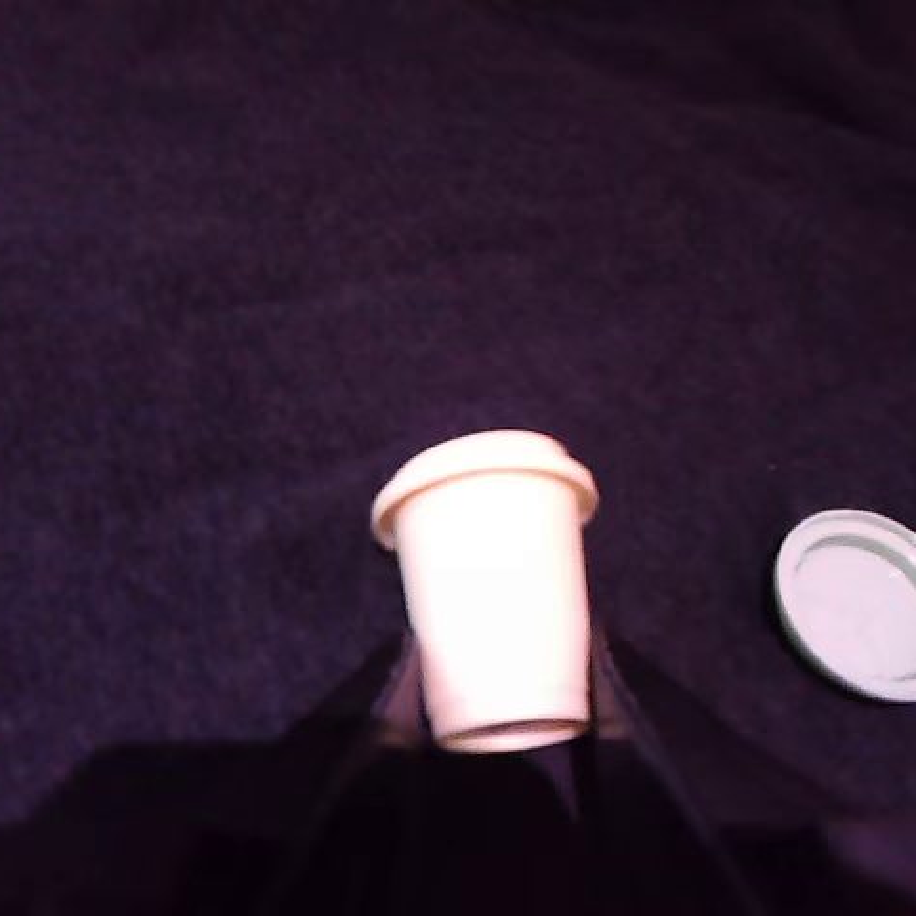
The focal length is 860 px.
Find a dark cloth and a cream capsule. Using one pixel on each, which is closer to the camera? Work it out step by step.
Dark cloth: at (138, 289), depth ≈ 17.9 cm
Cream capsule: at (491, 594), depth ≈ 11.6 cm
Comparison: 11.6 < 17.9
Closer: cream capsule
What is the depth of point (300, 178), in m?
0.211
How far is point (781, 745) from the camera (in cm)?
14.4
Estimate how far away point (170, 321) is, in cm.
17.6
